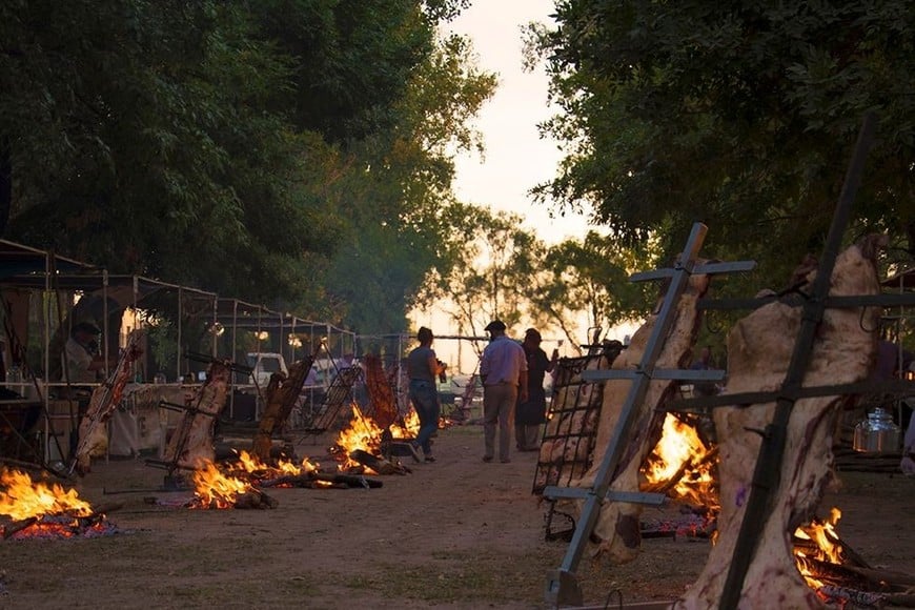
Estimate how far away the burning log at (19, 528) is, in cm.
1271.9
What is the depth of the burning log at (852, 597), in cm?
839.8
